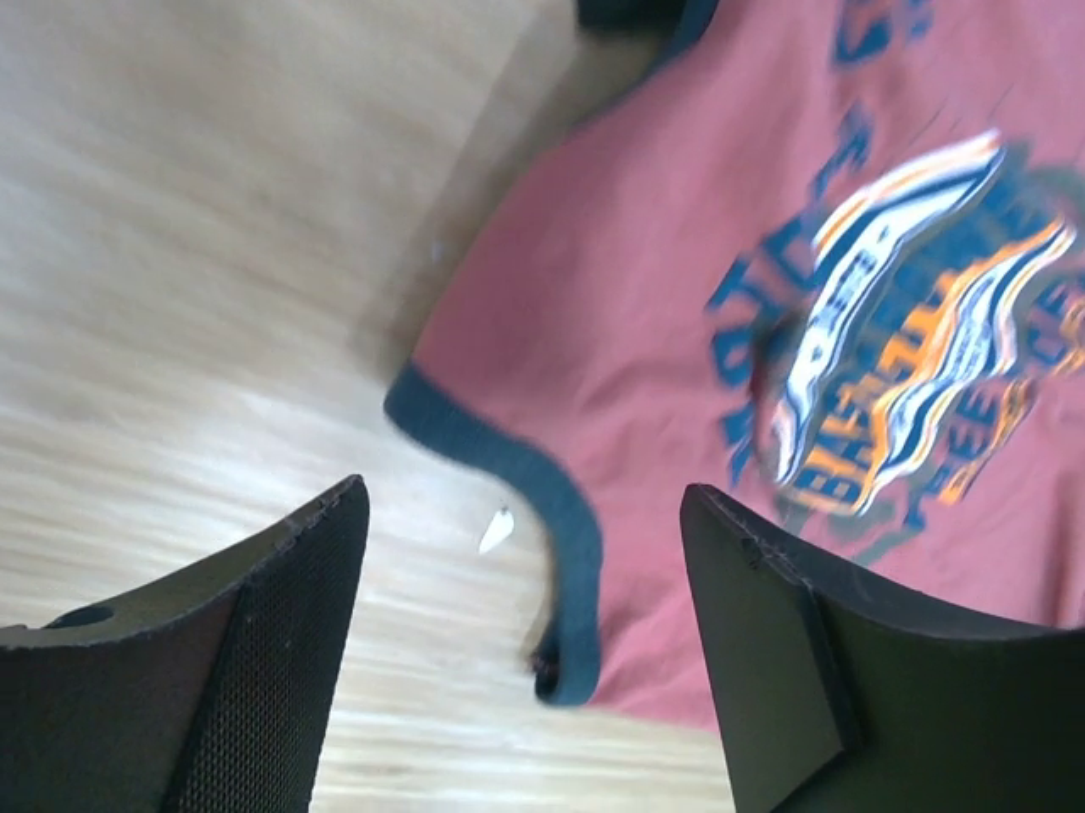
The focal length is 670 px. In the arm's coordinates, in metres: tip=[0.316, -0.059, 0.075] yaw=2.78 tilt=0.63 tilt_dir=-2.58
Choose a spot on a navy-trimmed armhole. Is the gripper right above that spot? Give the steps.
Navy-trimmed armhole: pixel (511, 466)
Where the gripper would land: (478, 434)
Offset right in the picture ≈ 0.010 m
Offset up in the picture ≈ -0.013 m
Picture right, in the arm's axes = (cos(yaw), sin(yaw)) = (cos(2.78), sin(2.78)) = (-0.935, 0.354)
Picture up, in the arm's axes = (-sin(yaw), cos(yaw)) = (-0.354, -0.935)
Move = offset right * picture right + offset up * picture up = 0.010 * (-0.935, 0.354) + (-0.013) * (-0.354, -0.935) = (-0.005, 0.016) m
New position = tip + move = (0.316, -0.059) + (-0.005, 0.016) = (0.311, -0.043) m
Length of the move = sqrt((-0.005)^2 + 0.016^2) = 0.017 m
Lined up (within 0.02 m)? 0.017 < 0.02, so yes
